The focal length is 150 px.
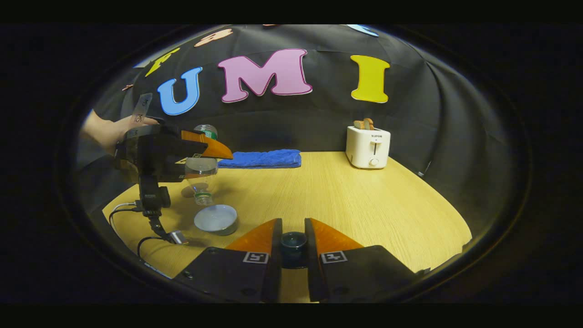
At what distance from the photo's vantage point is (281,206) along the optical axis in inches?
13.17

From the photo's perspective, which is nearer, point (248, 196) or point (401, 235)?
point (401, 235)

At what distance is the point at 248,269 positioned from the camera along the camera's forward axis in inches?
2.11

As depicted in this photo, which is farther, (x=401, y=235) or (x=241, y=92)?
(x=241, y=92)

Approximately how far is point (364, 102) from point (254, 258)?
679 mm

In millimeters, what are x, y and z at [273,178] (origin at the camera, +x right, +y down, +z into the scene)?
(-61, 41, 479)

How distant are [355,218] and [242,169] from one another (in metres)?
0.465

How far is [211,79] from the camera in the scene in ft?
1.535

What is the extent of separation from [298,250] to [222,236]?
0.212 metres

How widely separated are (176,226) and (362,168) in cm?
62.9

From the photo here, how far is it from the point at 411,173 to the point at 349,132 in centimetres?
33.3

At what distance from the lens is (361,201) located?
324 mm

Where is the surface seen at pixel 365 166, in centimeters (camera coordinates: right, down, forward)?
(27.3, -0.4, 49.8)

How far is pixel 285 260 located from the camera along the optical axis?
91 mm

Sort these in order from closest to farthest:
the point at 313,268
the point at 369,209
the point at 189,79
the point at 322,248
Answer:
the point at 313,268 → the point at 322,248 → the point at 369,209 → the point at 189,79

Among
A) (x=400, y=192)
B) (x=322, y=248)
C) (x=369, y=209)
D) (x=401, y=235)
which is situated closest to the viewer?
(x=322, y=248)

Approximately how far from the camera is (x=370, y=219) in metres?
0.255

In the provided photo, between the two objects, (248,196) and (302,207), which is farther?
(248,196)

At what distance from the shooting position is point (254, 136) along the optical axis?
66.3 centimetres

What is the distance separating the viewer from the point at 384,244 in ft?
0.602

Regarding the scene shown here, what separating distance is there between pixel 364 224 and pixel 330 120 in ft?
1.669

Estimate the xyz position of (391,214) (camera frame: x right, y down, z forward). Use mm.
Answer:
(223, 119, 255)

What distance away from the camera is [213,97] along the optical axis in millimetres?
528
